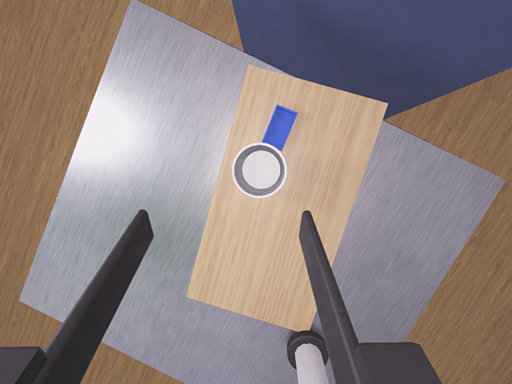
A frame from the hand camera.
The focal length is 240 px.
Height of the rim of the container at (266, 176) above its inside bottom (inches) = 3.4 inches
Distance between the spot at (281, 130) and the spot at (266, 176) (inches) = 3.8 inches
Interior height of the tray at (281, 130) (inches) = 0.3 inches
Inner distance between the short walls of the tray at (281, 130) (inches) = 2.8 inches
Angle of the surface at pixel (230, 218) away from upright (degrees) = 90 degrees
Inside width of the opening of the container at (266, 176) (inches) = 3.4 inches
